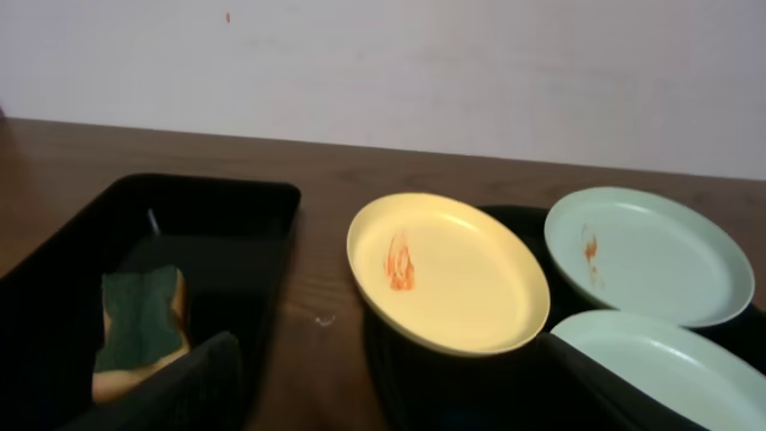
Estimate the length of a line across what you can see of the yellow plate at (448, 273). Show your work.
Actual size ≈ 18.2 cm
Edge pixels: (350, 227), (542, 323)
Apparent size = √((542 - 350)² + (323 - 227)²) = 215 px
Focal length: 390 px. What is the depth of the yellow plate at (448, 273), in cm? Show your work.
Distance = focal length · actual size / apparent size = 390 · 18.2 / 215 = 33.0 cm
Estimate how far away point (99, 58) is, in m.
0.55
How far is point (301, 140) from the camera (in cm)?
61.4
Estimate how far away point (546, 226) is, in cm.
41.4
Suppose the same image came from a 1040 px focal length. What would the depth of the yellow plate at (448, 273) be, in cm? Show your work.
Distance = focal length · actual size / apparent size = 1040 · 18.2 / 215 = 88.0 cm
